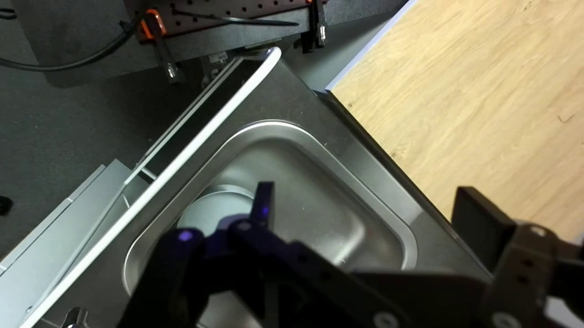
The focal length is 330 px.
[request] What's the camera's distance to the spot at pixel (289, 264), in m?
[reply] Approx. 0.090 meters.
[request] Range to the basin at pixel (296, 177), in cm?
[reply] Approx. 70.5 centimeters.
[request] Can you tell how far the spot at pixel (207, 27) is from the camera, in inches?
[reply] Approx. 20.3 inches.
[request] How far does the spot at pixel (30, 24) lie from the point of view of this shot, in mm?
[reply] Approx. 460 millimeters.
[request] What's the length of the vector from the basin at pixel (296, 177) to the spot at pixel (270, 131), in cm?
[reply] Approx. 20.2 centimeters.
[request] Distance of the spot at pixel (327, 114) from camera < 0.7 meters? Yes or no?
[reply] Yes.
